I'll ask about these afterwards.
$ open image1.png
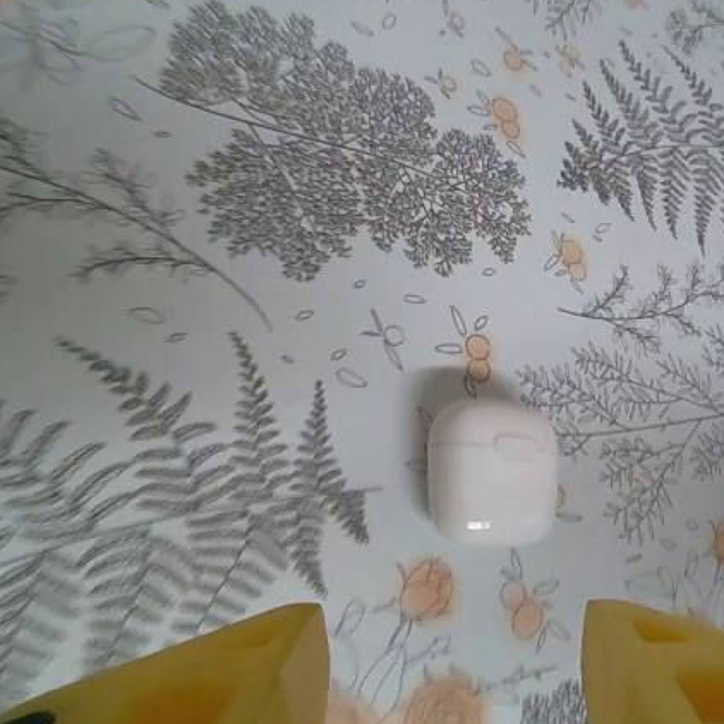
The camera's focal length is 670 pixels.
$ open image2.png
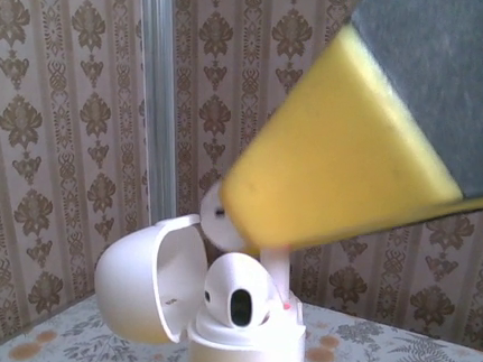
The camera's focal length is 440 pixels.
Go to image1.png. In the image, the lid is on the right.
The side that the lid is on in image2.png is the left.
